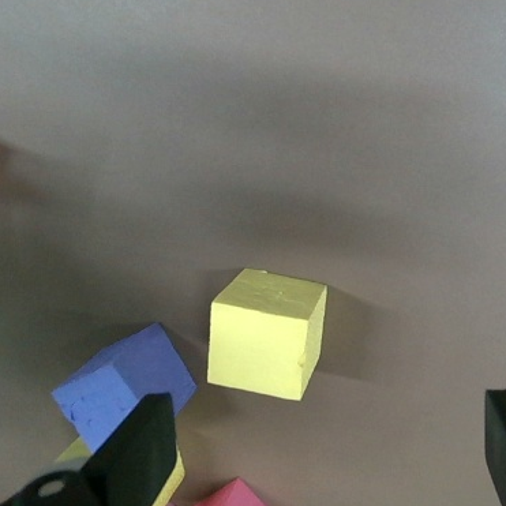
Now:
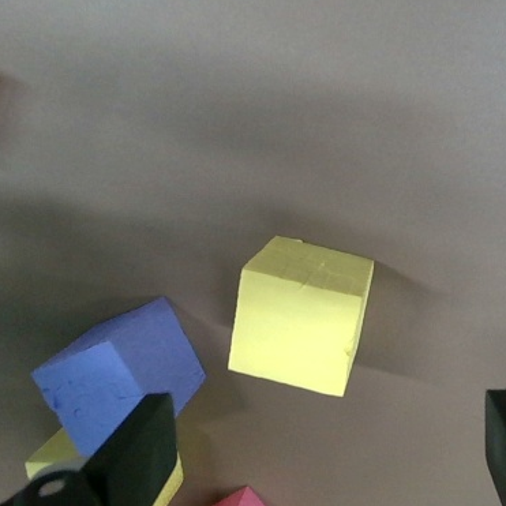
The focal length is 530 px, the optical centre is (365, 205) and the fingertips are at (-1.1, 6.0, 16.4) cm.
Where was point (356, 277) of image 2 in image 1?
[307, 302]
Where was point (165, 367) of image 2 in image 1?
[160, 382]
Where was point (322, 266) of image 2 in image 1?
[280, 294]
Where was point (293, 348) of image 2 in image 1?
[257, 363]
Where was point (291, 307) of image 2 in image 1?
[252, 331]
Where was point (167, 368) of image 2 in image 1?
[162, 383]
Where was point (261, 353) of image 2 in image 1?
[232, 369]
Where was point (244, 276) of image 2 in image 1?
[214, 307]
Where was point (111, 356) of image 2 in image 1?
[114, 375]
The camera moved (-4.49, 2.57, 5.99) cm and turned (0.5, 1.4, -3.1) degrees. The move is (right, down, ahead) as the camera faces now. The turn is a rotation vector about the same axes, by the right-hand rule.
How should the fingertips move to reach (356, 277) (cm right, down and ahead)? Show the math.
In image 1: (307, 302)
Lens distortion: small
With the camera's turn undone = (307, 302) rotated by (-0.5, -1.4, 3.1) degrees = (288, 303)
Parallax in x = 288 - 356 = -68 px
Pixels from centre = 288 - 365 = -77 px
Depth = (focal length * move right - pixels from centre * move ahead) / parallax = (530 * (-4.49) - (-77) * 5.99) / (-68) = (-2379.7 - (-461.23)) / (-68) = -1918.47 / (-68) = 28.2 cm
Right of the camera = (x - centre x) * depth / focal length = (356 - 365) * 28.2 / 530 = -0.5 cm
Down from the camera = (y - centre y) * depth / focal length = (277 - 205) * 28.2 / 530 = 3.8 cm
From the fingertips = (right, down, depth) - fingertips = (-0.5, 3.8, 28.2) - (-1.1, 6.0, 16.4) = (0.6, -2.2, 11.8) cm
Between the fingers? no
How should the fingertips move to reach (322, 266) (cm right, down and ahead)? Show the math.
In image 1: (280, 294)
Lens distortion: small
With the camera's turn undone = (280, 294) rotated by (-0.5, -1.4, 3.1) degrees = (262, 294)
Parallax in x = 262 - 322 = -60 px
Pixels from centre = 262 - 365 = -103 px
Depth = (focal length * move right - pixels from centre * move ahead) / parallax = (530 * (-4.49) - (-103) * 5.99) / (-60) = (-2379.7 - (-616.97)) / (-60) = -1762.73 / (-60) = 29.4 cm
Right of the camera = (x - centre x) * depth / focal length = (322 - 365) * 29.4 / 530 = -2.4 cm
Down from the camera = (y - centre y) * depth / focal length = (266 - 205) * 29.4 / 530 = 3.4 cm
From the fingertips = (right, down, depth) - fingertips = (-2.4, 3.4, 29.4) - (-1.1, 6.0, 16.4) = (-1.3, -2.6, 13.0) cm
Between the fingers? no
